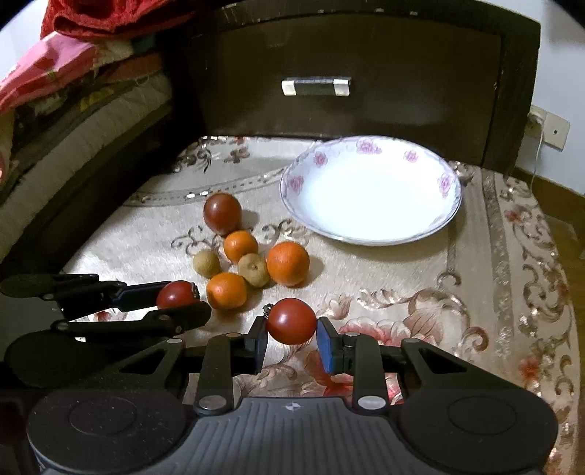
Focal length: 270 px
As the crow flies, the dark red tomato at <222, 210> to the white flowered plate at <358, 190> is six inches.
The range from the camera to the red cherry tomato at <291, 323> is five inches.
